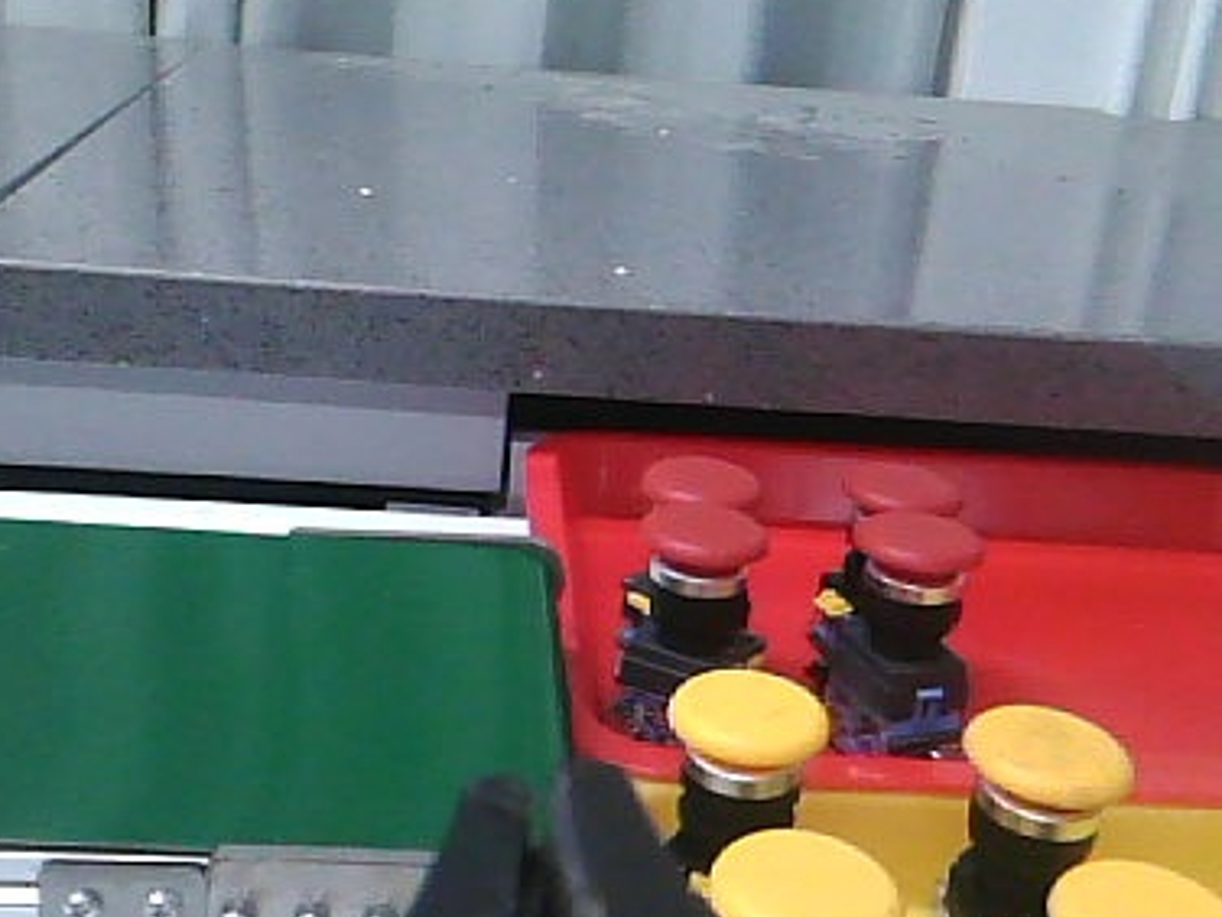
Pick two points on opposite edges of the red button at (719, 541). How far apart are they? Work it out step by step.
Actual size ≈ 3.5 cm
Endpoints: (644, 534), (764, 546)
Size in the image = sqrt((764 - 644)^2 + (546 - 534)^2) = 121 px
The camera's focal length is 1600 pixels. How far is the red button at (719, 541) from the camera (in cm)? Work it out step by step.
Depth = focal length * actual size / size in the image = 1600 * 3.5 / 121 = 46.3 cm
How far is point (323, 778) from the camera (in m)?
0.350
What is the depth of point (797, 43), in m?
1.251
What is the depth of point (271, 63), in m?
1.096
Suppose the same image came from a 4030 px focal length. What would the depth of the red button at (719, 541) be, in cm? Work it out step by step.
Depth = focal length * actual size / size in the image = 4030 * 3.5 / 121 = 116.6 cm
